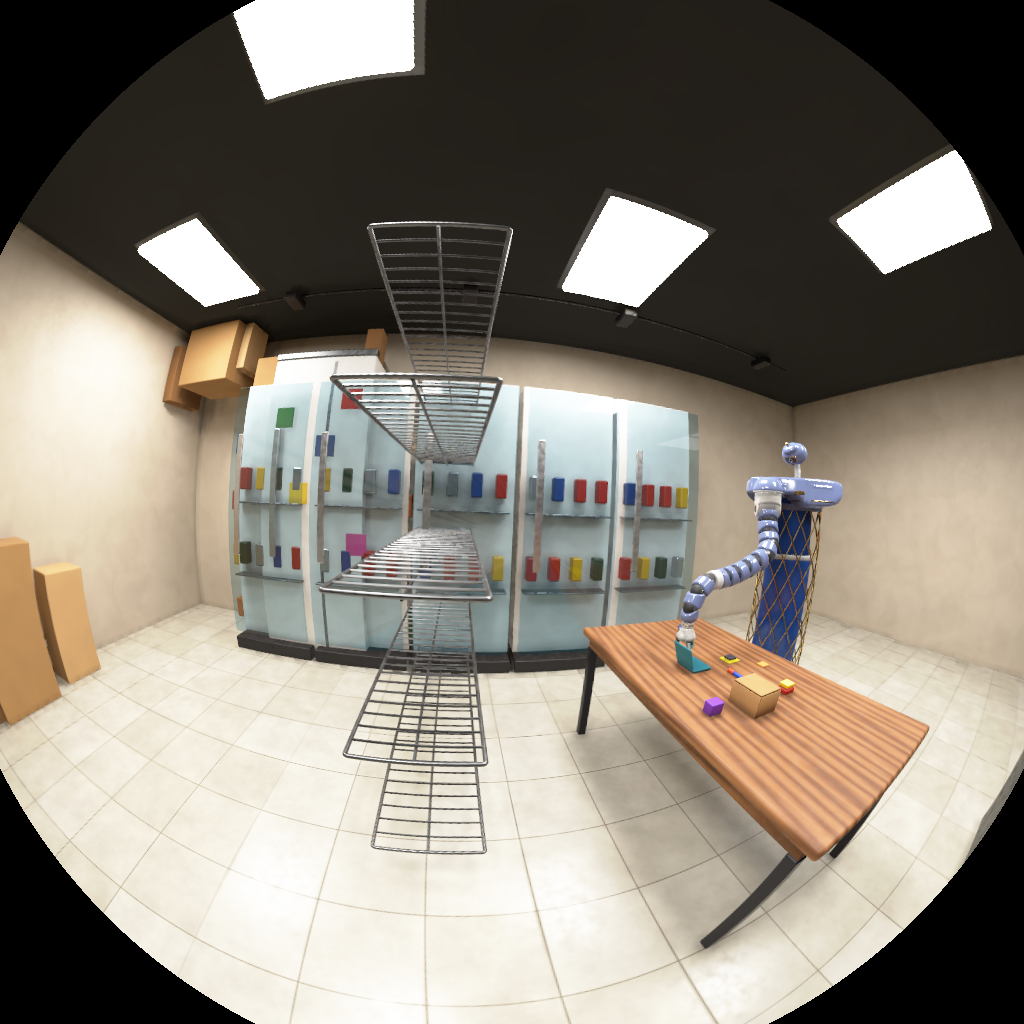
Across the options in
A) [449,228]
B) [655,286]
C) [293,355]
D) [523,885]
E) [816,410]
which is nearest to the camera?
[523,885]

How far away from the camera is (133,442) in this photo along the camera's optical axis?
186.9cm

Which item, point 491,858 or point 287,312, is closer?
point 491,858

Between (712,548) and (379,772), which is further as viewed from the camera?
(712,548)

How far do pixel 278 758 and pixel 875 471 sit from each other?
655.8 cm

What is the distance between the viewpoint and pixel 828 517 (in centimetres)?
358.1

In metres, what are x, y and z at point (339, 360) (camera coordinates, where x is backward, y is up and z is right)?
(-2.514, 1.301, -1.481)

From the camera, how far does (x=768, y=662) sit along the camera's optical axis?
1.232 metres

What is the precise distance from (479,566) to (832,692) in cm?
156.8

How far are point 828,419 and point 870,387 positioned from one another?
929 mm

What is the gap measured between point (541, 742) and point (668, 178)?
11.064ft

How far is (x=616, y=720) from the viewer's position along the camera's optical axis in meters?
1.988

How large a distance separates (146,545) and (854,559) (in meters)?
8.607

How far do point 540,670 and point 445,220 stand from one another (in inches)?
138.19

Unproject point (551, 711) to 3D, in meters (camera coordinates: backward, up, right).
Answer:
(-2.136, -1.400, 0.277)

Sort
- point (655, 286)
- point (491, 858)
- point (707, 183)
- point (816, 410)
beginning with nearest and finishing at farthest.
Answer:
point (491, 858)
point (707, 183)
point (655, 286)
point (816, 410)

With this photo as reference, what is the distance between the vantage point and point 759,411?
408.7cm

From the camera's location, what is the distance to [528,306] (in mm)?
2816

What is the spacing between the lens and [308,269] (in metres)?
1.969

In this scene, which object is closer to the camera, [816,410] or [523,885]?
[523,885]

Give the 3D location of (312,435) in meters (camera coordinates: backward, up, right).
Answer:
(-2.509, 0.640, -1.668)

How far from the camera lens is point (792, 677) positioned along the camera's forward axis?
1.044 meters

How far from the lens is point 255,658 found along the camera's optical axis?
224.7 centimetres
